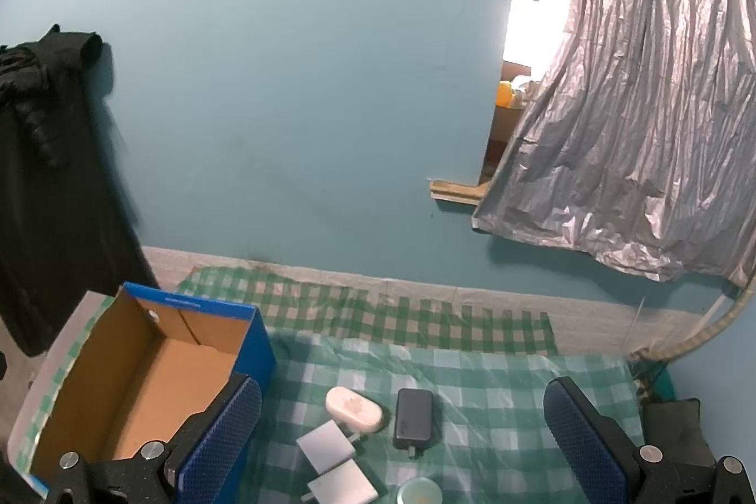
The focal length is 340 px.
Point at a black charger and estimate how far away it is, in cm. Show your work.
Position in the image: (414, 418)
Opposite edges: (394, 421), (435, 425)
Apparent size = √((435 - 394)² + (425 - 421)²) = 41 px
Physical size ≈ 4.6 cm
Depth = focal length · physical size / apparent size = 340 · 4.6 / 41 = 38.1 cm
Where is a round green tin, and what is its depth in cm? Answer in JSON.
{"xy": [420, 499], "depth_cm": 27.7}
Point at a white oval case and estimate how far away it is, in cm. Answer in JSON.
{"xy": [355, 408], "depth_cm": 37.9}
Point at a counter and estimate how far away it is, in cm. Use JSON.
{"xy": [527, 396], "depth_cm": 42.8}
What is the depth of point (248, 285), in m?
0.976
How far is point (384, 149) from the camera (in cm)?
70.8
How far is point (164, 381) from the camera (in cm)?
38.9
